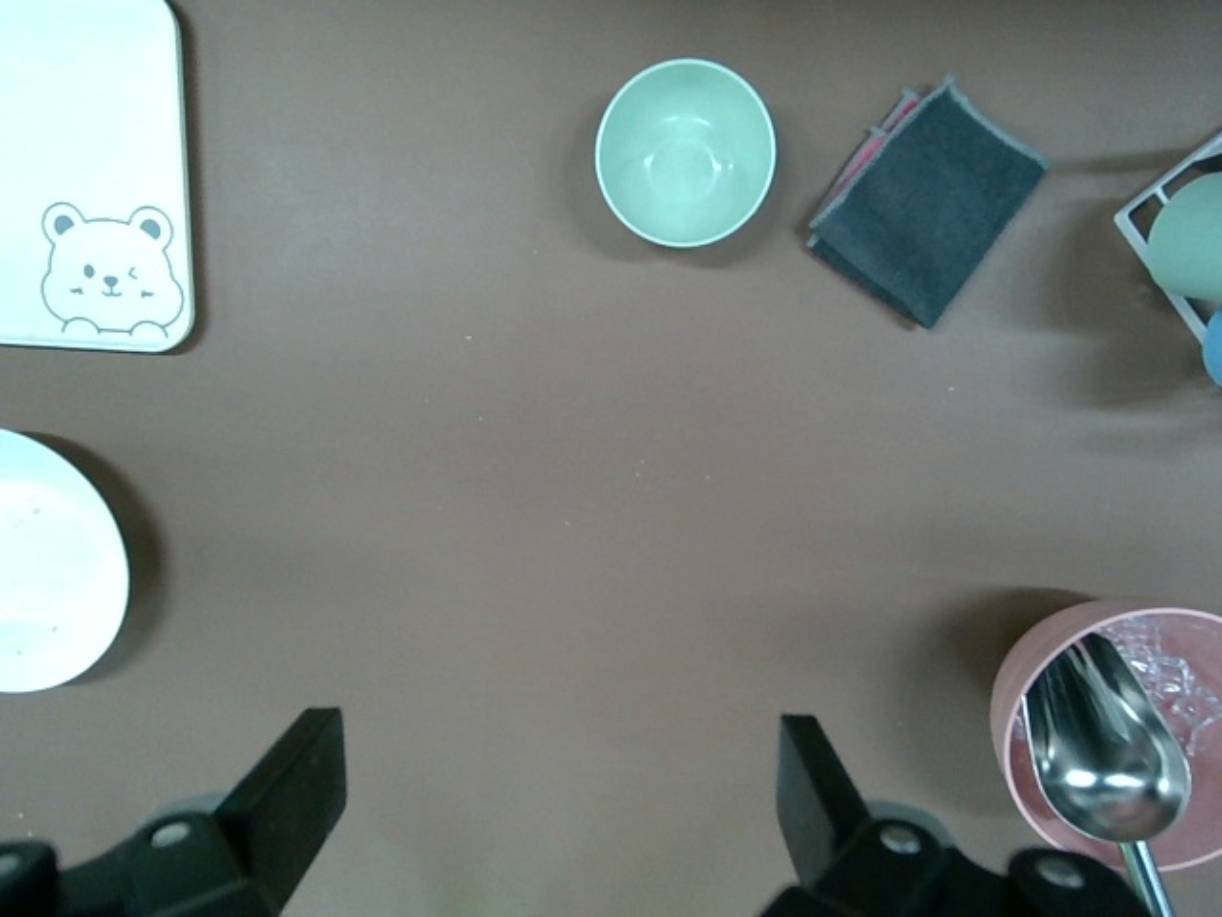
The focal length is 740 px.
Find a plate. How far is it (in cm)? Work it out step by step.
Location: (62, 543)
Endpoints: (64, 461), (64, 681)
Size in pixels = 681 - 461 = 220 px
True size ~ 18.7 cm
Depth = focal length * true size / size in pixels = 740 * 18.7 / 220 = 62.9 cm
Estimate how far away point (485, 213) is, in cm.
55.7
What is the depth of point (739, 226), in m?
0.505
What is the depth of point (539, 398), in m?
0.579
